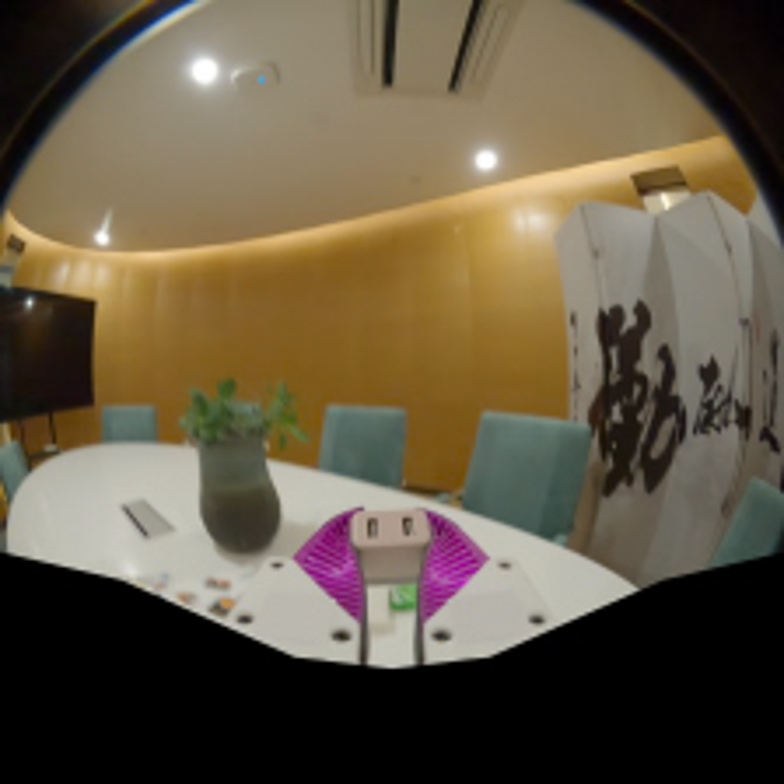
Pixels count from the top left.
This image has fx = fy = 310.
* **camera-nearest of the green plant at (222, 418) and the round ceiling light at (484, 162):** The green plant.
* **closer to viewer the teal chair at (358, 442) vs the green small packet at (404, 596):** The green small packet.
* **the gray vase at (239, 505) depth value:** 536 millimetres.
